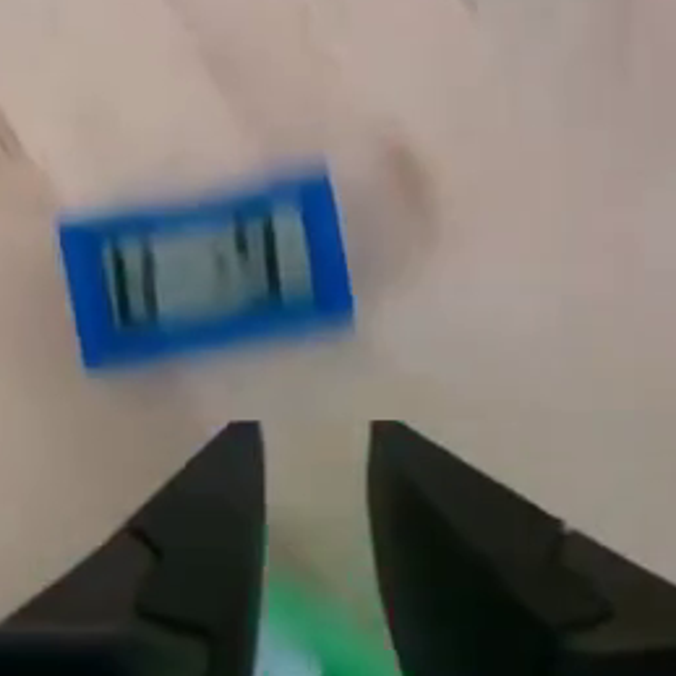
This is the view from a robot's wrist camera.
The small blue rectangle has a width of 3.3 cm.
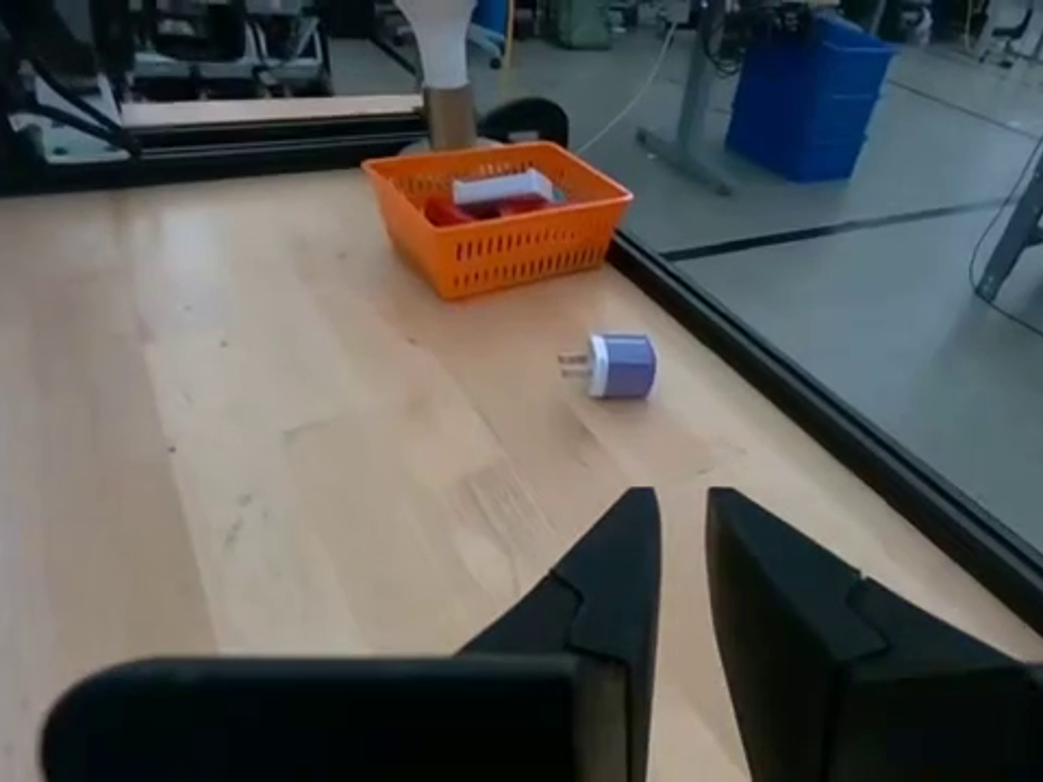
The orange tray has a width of 16.3 cm.
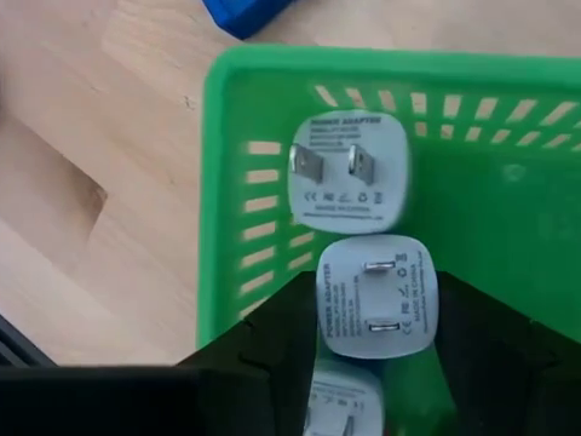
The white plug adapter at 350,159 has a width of 2.7 cm.
